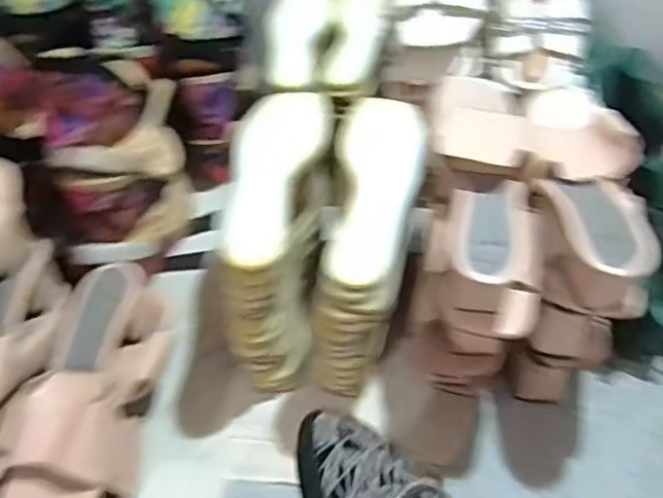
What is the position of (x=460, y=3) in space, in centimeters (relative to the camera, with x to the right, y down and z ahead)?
(14.5, -27.7, 69.3)

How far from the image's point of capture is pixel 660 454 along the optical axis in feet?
2.088

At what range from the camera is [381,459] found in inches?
16.11

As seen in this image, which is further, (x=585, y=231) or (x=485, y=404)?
(x=485, y=404)

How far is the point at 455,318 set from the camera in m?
0.556

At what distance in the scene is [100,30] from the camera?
76.7 cm

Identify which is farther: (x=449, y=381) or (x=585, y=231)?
(x=449, y=381)

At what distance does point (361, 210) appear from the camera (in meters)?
0.590

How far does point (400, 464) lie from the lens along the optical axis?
40.7 cm

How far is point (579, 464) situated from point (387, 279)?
0.282 meters

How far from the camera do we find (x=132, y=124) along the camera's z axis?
700 millimetres

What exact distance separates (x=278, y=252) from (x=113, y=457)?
23.8 centimetres

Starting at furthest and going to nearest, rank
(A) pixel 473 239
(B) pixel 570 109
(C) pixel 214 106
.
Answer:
(C) pixel 214 106
(B) pixel 570 109
(A) pixel 473 239

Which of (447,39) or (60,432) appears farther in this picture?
(447,39)

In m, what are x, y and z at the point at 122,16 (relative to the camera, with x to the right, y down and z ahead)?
(-0.259, -0.289, 0.775)

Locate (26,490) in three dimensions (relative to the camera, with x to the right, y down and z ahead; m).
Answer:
(-0.244, 0.192, 0.543)

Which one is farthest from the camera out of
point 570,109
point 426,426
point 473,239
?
point 426,426

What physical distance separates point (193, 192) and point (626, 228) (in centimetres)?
58.2

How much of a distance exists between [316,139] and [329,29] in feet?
0.770

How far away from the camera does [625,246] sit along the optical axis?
0.505 metres

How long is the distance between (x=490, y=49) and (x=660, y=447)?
45.6cm

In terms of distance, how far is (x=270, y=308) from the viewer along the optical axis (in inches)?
24.84

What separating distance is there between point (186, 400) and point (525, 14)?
1.882ft
